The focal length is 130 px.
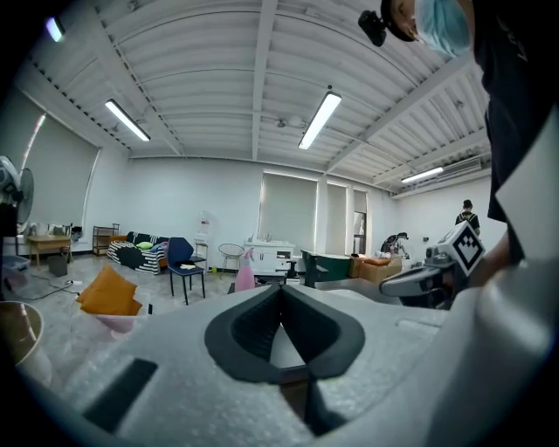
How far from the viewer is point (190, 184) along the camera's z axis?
2.861 m

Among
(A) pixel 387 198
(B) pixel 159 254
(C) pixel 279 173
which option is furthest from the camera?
(A) pixel 387 198

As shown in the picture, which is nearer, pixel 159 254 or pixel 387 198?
pixel 159 254

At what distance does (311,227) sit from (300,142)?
215.1 cm

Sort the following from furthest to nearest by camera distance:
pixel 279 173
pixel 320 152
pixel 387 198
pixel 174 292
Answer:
pixel 387 198
pixel 279 173
pixel 320 152
pixel 174 292

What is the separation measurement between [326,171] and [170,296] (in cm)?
425.0

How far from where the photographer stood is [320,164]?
3.382m

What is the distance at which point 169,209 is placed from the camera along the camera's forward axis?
2.688 meters

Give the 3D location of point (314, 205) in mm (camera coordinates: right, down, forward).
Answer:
(946, -452, 3596)

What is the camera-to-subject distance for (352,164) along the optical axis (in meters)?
3.178

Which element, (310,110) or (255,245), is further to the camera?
(255,245)

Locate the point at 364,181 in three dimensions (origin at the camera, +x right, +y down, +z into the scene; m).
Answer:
(2.644, -1.273, 3.620)

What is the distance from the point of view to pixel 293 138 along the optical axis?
2.472 metres

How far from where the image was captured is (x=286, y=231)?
3.355 meters

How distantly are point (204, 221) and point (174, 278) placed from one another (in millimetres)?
1329

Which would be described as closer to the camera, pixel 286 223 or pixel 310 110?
pixel 310 110

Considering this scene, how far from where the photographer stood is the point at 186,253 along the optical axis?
176.1 centimetres

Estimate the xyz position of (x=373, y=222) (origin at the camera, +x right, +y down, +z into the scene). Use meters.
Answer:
(3.069, 0.015, 3.814)

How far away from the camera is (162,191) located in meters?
2.673

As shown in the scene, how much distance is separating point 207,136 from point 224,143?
0.431 meters

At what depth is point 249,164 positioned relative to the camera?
3.230 meters

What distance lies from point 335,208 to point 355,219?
954 mm

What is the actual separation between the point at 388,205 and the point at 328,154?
3209 mm
